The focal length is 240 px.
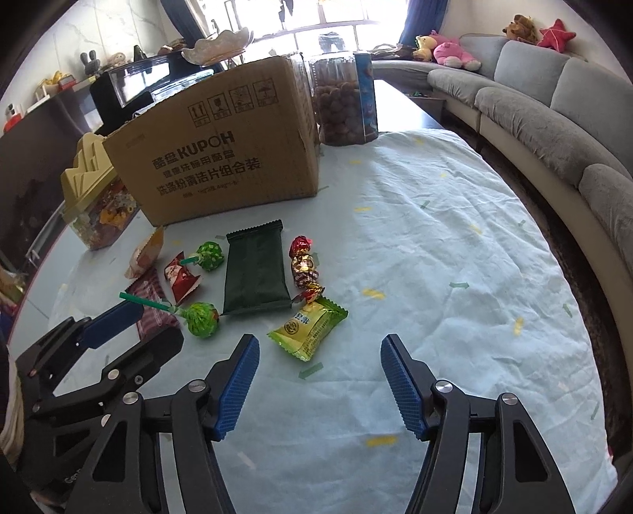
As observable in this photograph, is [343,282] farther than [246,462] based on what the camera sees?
Yes

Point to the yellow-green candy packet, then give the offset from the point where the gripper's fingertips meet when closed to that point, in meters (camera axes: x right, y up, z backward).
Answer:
[309,326], offset (-0.007, 0.005, -0.012)

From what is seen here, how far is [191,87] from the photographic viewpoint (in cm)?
14.0

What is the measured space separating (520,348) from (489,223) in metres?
0.120

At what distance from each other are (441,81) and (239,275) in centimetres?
163.4

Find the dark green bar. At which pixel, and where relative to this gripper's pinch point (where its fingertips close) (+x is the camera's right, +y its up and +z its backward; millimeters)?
[255, 273], offset (-50, 36, -51)

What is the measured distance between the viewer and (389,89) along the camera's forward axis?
59.6 cm

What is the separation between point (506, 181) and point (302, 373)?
1.210m

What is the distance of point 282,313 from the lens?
0.165 metres

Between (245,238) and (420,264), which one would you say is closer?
(420,264)

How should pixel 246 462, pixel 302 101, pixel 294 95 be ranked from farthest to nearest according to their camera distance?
pixel 302 101 → pixel 294 95 → pixel 246 462

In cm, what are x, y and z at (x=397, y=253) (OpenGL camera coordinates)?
(5.9, 1.4, -18.0)

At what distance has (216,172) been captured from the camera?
0.216 meters

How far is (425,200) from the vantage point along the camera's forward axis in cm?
21.5

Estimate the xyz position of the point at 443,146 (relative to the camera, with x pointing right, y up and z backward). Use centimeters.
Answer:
(17.0, 17.3, -27.3)

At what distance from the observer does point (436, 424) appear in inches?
2.37

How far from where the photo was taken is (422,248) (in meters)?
0.180

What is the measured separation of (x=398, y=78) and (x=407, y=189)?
1689 mm

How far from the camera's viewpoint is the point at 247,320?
166mm
